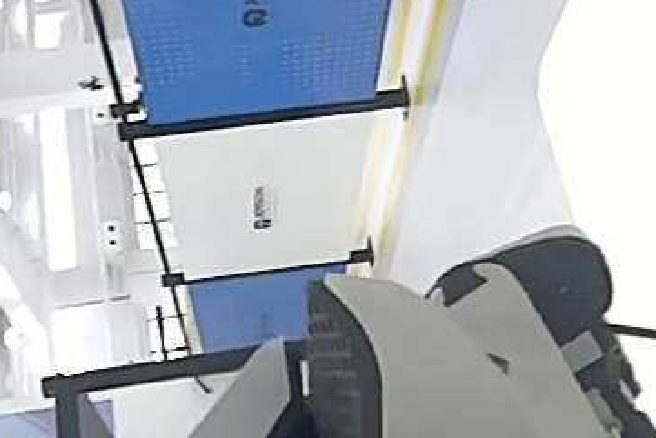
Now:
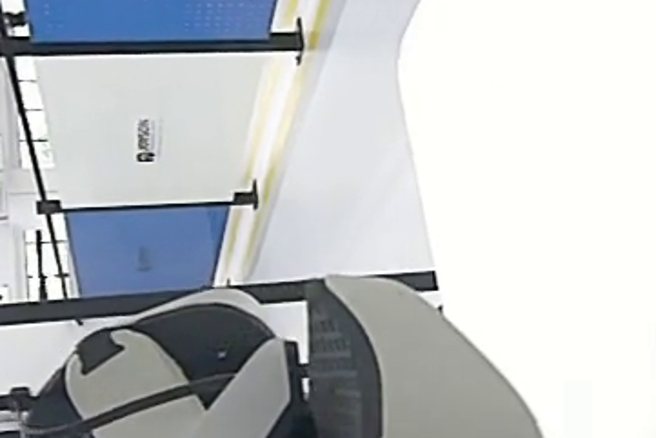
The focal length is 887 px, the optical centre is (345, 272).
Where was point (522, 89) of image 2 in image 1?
out of view
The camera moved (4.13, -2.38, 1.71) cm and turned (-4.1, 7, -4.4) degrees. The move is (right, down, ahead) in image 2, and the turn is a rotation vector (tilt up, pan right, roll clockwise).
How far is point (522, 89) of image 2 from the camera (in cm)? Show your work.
Same point in image 1: out of view, so can't triangulate
Estimated depth: about 54.0 cm
